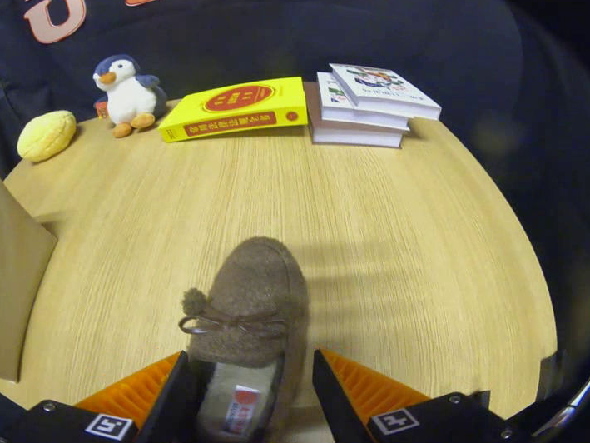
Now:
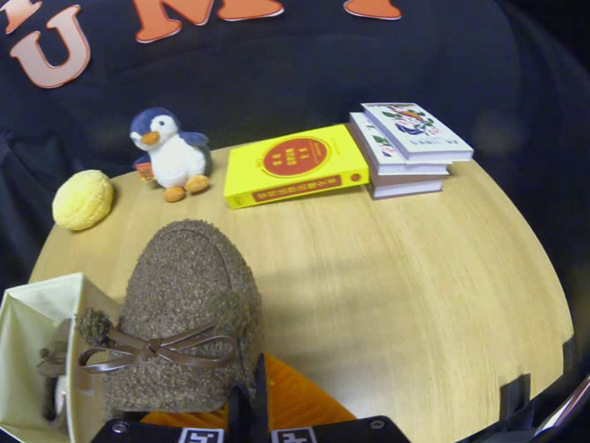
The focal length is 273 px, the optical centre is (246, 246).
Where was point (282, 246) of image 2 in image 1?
[194, 177]
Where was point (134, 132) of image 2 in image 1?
[95, 74]
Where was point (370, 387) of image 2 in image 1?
hidden
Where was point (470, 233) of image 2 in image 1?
[427, 192]
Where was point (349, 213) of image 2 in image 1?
[281, 154]
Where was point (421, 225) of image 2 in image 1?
[362, 173]
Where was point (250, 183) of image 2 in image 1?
[185, 117]
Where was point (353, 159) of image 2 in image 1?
[293, 100]
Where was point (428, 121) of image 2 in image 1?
[397, 82]
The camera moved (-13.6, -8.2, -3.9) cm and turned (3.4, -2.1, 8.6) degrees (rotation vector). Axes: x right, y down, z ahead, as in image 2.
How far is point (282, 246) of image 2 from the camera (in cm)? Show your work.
Match in image 1: (194, 177)
Lens distortion: too large to triangulate
Estimated depth ≈ 43.9 cm
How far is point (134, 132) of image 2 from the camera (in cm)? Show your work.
Match in image 1: (95, 74)
Lens distortion: too large to triangulate
Estimated depth ≈ 47.7 cm
